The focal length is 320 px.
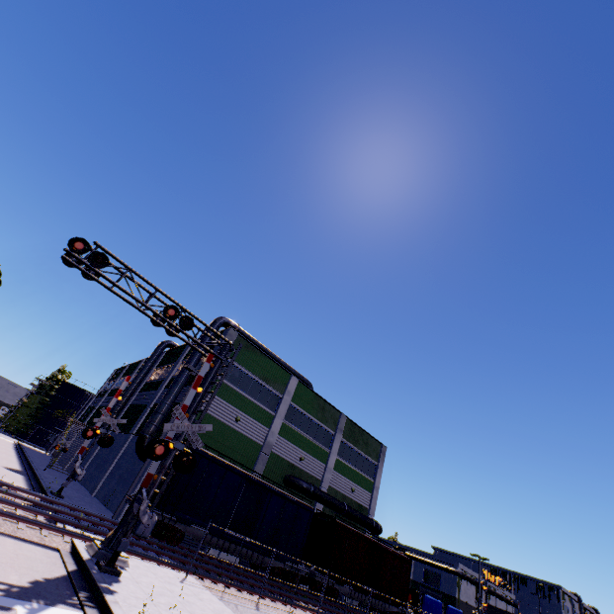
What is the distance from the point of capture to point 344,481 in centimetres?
3296

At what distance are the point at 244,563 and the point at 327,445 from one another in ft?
39.8

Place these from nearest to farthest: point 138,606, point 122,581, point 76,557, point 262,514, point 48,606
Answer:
point 48,606, point 138,606, point 122,581, point 76,557, point 262,514

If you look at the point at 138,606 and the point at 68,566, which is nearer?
the point at 138,606

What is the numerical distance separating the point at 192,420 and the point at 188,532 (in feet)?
31.8

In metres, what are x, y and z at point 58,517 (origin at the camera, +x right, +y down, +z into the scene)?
(-10.25, 8.78, 12.97)

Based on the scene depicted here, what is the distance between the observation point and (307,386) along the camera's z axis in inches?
1271

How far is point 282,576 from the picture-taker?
68.0 ft

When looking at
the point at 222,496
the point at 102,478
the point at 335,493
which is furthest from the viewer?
the point at 335,493

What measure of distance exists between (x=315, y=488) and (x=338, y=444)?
593 cm

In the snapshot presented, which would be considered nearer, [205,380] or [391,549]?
[205,380]

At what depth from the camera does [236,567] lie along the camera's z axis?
21007 mm

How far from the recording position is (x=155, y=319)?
1420cm

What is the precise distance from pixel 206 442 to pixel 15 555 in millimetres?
15862

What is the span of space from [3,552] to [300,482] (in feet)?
73.4

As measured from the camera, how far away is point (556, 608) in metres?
74.1

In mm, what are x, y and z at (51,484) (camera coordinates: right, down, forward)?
(-17438, 12306, 21471)

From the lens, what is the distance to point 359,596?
80.5ft

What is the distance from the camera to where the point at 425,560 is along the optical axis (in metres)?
69.7

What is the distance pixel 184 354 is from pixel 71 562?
76.8 feet

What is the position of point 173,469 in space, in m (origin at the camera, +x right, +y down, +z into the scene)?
(-5.08, 6.25, 11.99)

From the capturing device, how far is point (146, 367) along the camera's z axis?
1410 inches

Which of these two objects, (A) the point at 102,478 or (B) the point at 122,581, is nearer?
(B) the point at 122,581
